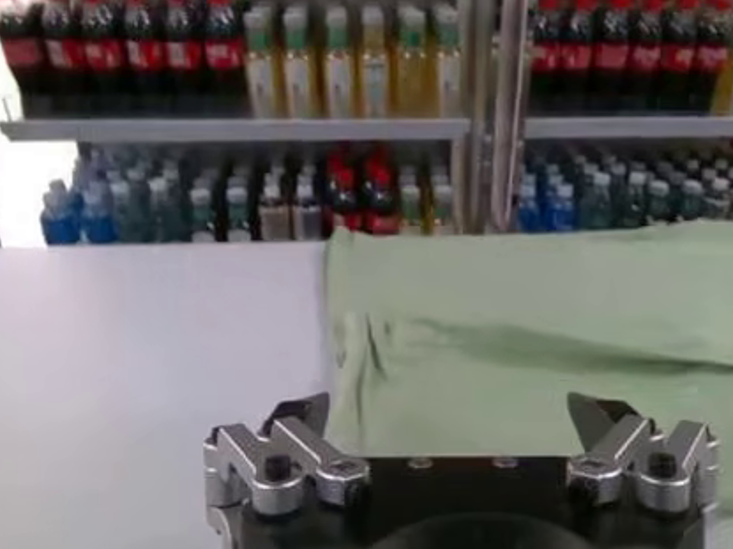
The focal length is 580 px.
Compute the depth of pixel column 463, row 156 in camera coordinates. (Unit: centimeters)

124.6 centimeters.

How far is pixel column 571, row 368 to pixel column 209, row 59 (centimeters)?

97.2 centimeters.

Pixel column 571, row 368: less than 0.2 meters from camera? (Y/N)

N.

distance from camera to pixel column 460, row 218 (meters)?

1.246 meters.

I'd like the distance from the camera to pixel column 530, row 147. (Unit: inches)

54.8 inches.

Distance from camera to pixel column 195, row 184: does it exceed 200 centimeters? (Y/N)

N.

